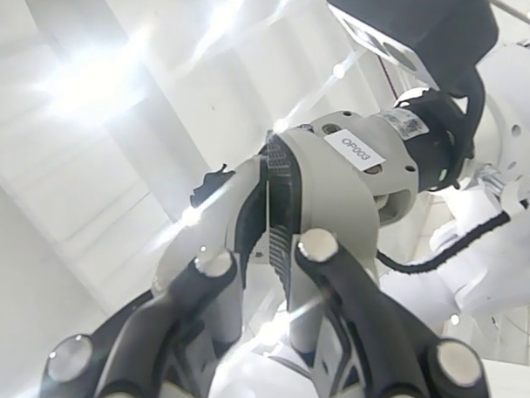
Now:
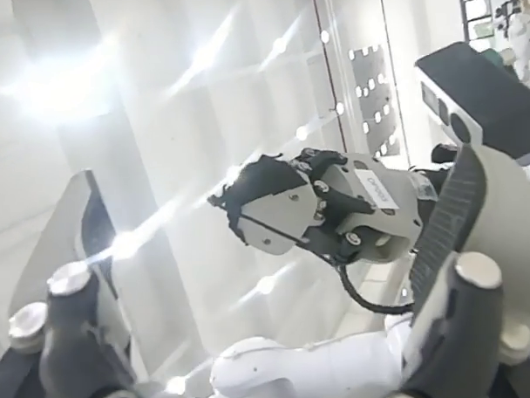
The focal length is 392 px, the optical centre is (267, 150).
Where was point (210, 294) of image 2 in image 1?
hidden
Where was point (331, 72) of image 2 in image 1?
out of view
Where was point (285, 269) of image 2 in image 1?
hidden
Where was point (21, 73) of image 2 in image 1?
[59, 80]
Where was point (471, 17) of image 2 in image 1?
out of view
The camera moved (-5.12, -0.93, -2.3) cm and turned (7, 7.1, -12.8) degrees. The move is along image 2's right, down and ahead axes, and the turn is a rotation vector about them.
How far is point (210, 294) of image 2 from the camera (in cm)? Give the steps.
In image 1: hidden, so can't triangulate
Estimated depth ~ 562.4 cm
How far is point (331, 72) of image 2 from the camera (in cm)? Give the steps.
In image 1: out of view, so can't triangulate
Estimated depth ~ 789.4 cm
